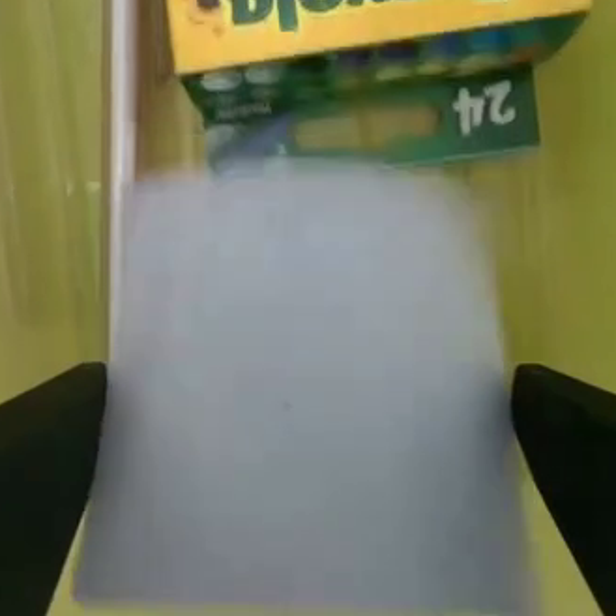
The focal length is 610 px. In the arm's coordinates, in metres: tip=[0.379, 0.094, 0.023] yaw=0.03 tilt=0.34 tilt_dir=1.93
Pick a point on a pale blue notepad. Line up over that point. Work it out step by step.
Pale blue notepad: pixel (302, 382)
Spot straight below the gripper: (318, 372)
Gap right in the image ~ -0.004 m
Gap up in the image ~ -0.002 m
Image right, in the arm's axes = (cos(yaw), sin(yaw)) = (cos(0.03), sin(0.03)) = (1.000, 0.030)
Image up, in the arm's axes = (-sin(yaw), cos(yaw)) = (-0.030, 1.000)
Move = gap right * image right + gap up * image up = -0.004 * (1.000, 0.030) + (-0.002) * (-0.030, 1.000) = (-0.004, -0.002) m
Goal = tip + move = (0.379, 0.094) + (-0.004, -0.002) = (0.375, 0.092) m
Distance to move = sqrt((-0.004)**2 + (-0.002)**2) = 0.004 m
Lined up before moving (within 0.02 m)? 0.004 < 0.02, so yes
